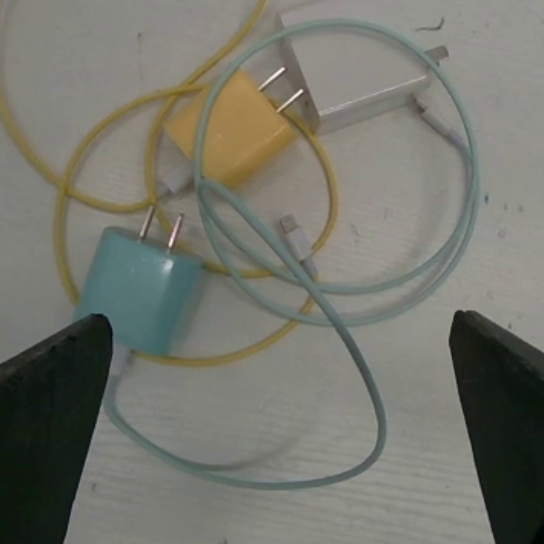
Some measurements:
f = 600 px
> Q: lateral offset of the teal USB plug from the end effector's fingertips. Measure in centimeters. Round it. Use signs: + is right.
-6
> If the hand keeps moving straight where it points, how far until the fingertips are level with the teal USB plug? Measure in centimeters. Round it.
6
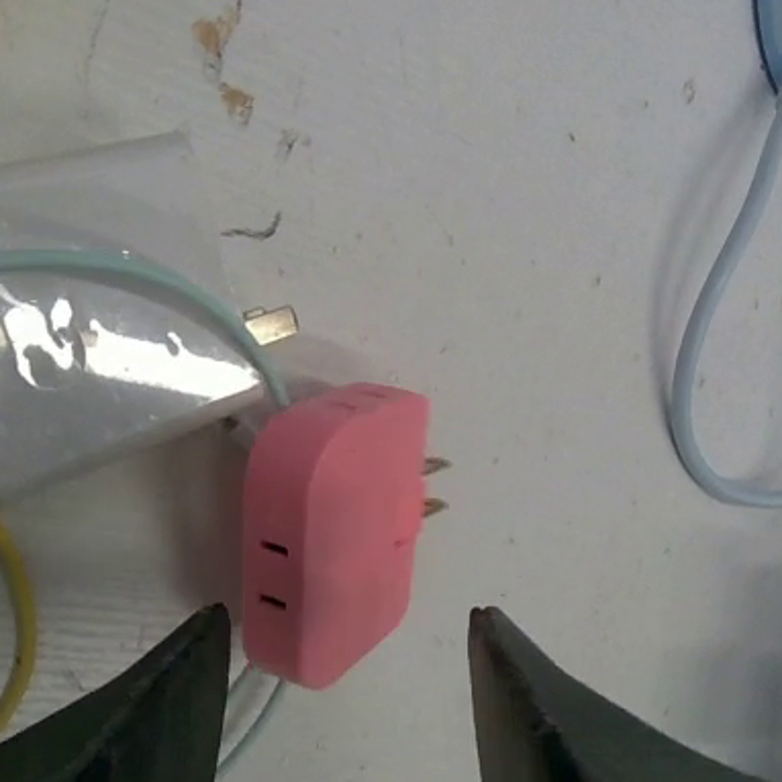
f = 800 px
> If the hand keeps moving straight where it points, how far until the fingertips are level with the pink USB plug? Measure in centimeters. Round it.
2
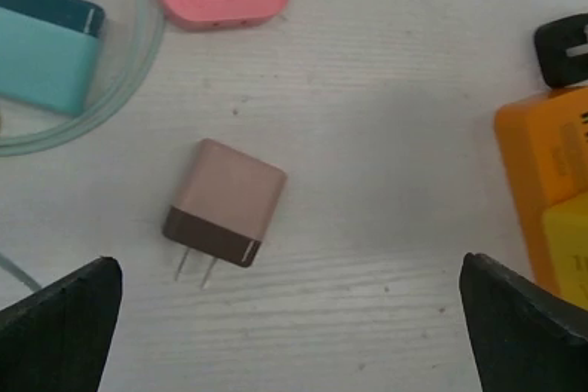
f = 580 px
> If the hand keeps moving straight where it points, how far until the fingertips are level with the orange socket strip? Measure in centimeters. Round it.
11
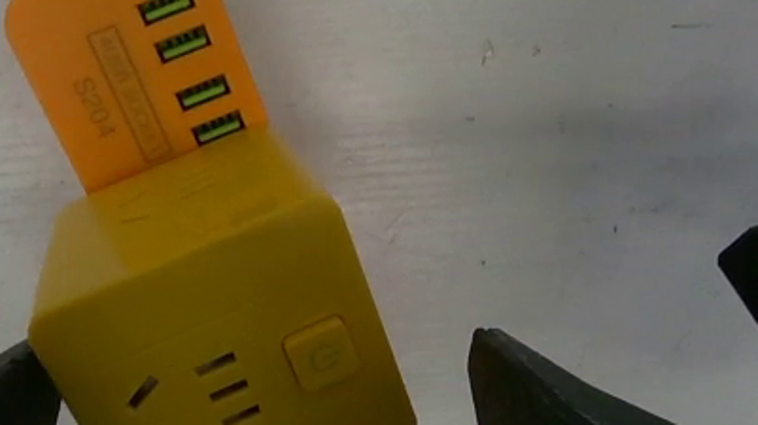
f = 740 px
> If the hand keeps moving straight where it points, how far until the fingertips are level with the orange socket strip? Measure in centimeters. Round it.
6
